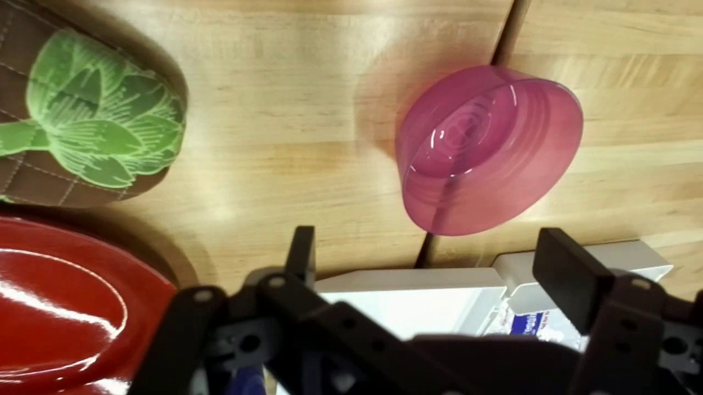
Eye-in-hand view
Operator: Quick one: depth of point <109, 283> (meters)?
Robot: 0.280 meters
Operator: If I'm looking through this camera, how far away is the translucent pink bowl at <488, 156> (meters)?
Robot: 0.311 meters
Operator: Measure the translucent pink bowl at <488, 156> to point <574, 17>, straight line. (Unit: meters)
Robot: 0.106 meters
Operator: Between point <476, 46> and point <156, 91>, which is at greater depth?
Robot: point <476, 46>
Operator: Next, the distance between point <109, 283> and point <156, 91>. (Unit: meters)
Robot: 0.163 meters
Operator: Tell me the distance from the camera to point <574, 17>. (Unit: meters)
Robot: 0.250 meters
